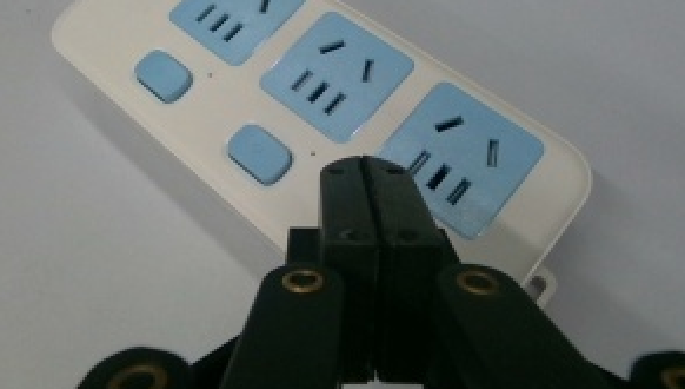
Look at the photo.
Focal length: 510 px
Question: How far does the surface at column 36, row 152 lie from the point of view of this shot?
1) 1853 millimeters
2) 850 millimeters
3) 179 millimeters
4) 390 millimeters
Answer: 3

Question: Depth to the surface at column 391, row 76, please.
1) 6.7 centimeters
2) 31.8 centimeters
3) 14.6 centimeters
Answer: 3

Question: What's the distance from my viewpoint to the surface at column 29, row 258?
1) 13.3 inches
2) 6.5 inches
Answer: 2

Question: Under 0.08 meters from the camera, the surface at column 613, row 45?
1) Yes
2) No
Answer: 2

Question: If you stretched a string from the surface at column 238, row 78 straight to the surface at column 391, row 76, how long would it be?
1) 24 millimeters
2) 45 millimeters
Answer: 2

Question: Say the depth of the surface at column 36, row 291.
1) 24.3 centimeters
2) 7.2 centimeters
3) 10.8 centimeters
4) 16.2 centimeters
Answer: 4

